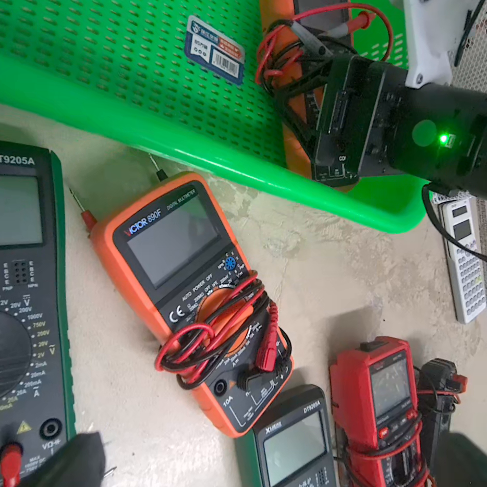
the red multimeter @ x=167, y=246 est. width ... 2.9 inches
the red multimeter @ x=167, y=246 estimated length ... 6.4 inches
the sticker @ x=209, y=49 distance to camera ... 11.0 inches
